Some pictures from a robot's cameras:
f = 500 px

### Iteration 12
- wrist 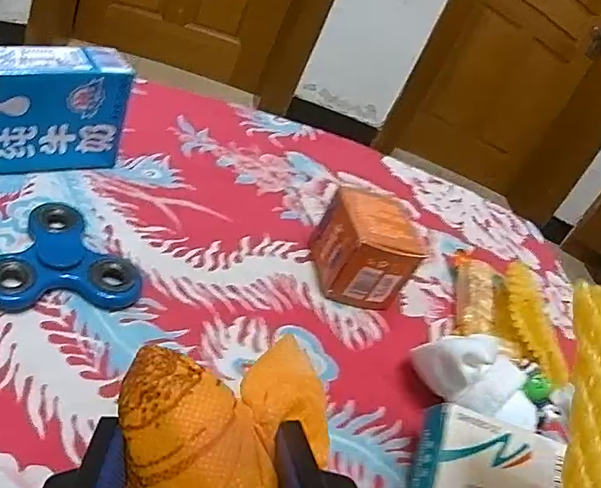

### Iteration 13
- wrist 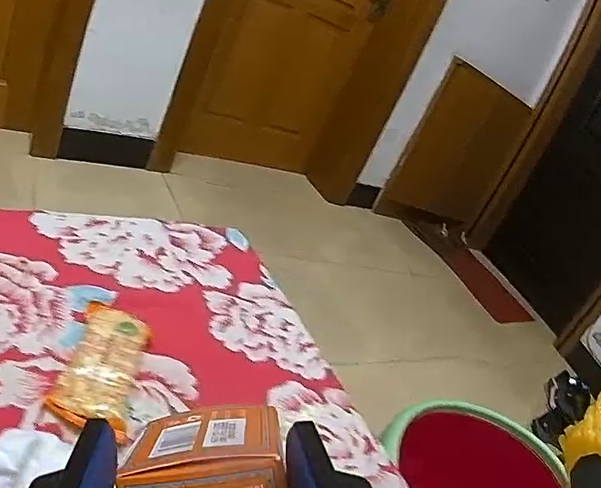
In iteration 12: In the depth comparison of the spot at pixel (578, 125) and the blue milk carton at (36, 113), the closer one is the blue milk carton at (36, 113).
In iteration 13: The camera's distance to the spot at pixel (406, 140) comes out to 233 centimeters.
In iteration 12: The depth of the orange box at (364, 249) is 25 centimeters.
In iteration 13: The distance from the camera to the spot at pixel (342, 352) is 140 centimeters.
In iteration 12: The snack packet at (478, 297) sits 30 centimeters from the camera.
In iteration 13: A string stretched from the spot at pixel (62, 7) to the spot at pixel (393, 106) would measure 141 centimeters.
